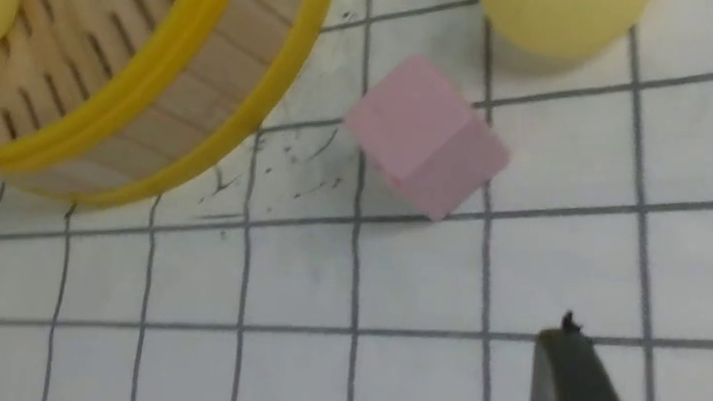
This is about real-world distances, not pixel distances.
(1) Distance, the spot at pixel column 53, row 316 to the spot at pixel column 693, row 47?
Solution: The real-world distance between the spot at pixel column 53, row 316 and the spot at pixel column 693, row 47 is approximately 271mm.
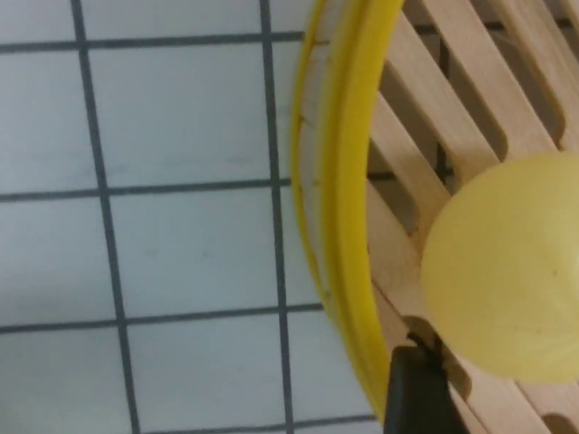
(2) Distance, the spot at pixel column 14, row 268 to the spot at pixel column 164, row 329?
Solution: The real-world distance between the spot at pixel column 14, row 268 and the spot at pixel column 164, row 329 is approximately 47mm.
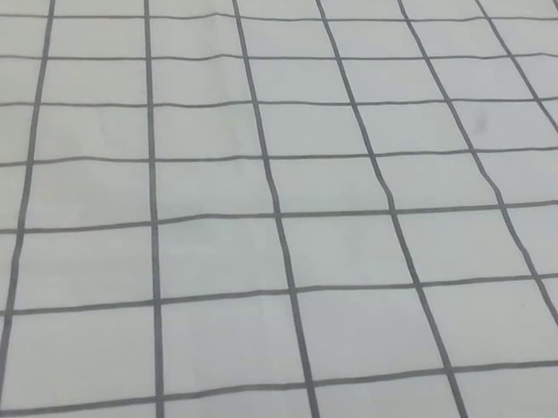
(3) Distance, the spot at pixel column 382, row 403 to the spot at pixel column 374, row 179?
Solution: The real-world distance between the spot at pixel column 382, row 403 and the spot at pixel column 374, row 179 is approximately 113mm.
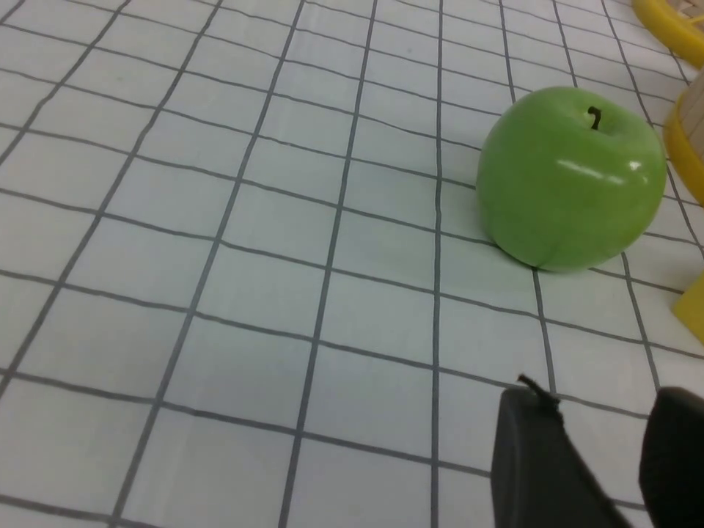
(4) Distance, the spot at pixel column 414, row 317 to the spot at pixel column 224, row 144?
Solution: The real-world distance between the spot at pixel column 414, row 317 and the spot at pixel column 224, row 144 is approximately 130mm.
